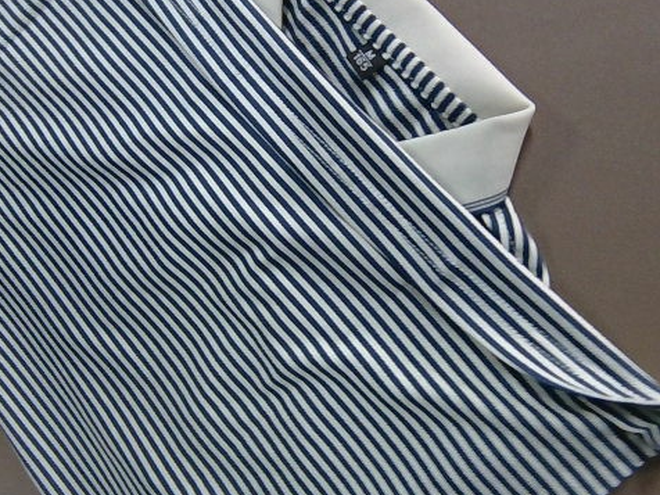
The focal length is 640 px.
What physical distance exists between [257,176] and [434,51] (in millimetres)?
107

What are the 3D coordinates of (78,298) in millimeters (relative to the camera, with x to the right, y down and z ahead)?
(-152, 31, 387)

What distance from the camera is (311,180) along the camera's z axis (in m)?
0.320

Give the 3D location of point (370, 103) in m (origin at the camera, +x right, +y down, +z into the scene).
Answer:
(0.020, -0.069, 0.310)

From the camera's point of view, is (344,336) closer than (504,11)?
No

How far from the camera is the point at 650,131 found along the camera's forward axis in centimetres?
26.7

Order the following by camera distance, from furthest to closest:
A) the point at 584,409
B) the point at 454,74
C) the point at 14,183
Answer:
the point at 14,183 > the point at 454,74 > the point at 584,409

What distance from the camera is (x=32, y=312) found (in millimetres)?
399

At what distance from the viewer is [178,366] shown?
365 mm

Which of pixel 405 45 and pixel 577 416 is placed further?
pixel 405 45

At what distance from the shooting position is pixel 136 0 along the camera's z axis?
359mm

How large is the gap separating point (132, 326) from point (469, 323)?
199mm

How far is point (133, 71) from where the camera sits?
1.185 ft

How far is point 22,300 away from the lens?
0.401 meters

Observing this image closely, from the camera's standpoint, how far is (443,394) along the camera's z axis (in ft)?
0.975

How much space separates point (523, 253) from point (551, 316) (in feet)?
0.100

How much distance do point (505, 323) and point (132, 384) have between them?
22.1 centimetres

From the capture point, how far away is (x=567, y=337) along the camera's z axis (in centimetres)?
27.9

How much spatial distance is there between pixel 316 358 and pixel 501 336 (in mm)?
93

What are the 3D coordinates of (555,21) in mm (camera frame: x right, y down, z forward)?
(97, -98, 280)

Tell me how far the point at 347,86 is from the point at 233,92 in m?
0.062

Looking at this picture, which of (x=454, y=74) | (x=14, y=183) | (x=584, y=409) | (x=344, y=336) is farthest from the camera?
(x=14, y=183)

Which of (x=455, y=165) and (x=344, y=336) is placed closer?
(x=455, y=165)
